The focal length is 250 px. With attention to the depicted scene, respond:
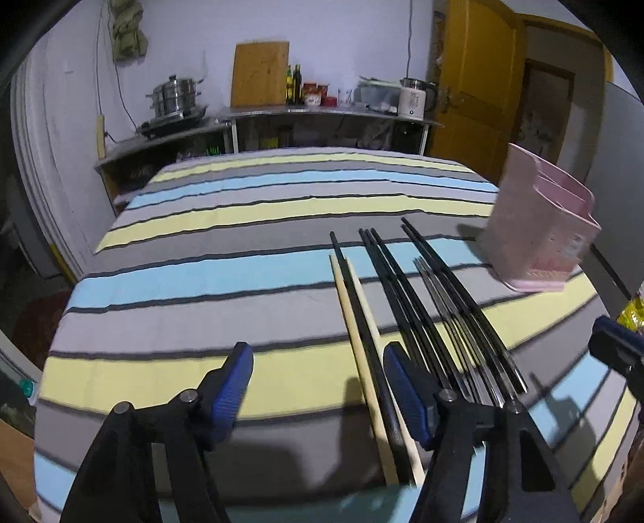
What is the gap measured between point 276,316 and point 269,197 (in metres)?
0.192

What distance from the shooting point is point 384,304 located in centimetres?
19.6

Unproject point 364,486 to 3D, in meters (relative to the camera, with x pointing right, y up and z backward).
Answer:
(0.025, -0.116, -0.102)

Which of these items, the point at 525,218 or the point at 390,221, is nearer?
the point at 525,218

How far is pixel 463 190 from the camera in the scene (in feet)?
1.297

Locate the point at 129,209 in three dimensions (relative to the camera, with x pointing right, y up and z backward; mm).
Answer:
(-307, 116, -300)

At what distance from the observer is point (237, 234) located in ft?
0.831

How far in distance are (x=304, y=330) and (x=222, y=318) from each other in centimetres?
6.4

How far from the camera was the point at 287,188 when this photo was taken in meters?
0.335

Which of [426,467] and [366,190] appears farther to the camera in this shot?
[366,190]

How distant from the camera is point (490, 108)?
42.00 inches

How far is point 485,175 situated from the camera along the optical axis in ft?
4.892

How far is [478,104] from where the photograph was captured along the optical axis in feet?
3.436

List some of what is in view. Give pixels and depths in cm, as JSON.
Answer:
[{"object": "pale wooden chopsticks", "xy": [354, 334], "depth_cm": 17.5}]

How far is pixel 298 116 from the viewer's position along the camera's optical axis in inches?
48.23

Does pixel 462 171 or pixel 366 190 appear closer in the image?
pixel 366 190

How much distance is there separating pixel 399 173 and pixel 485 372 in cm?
37.7

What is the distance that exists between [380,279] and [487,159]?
192.7cm
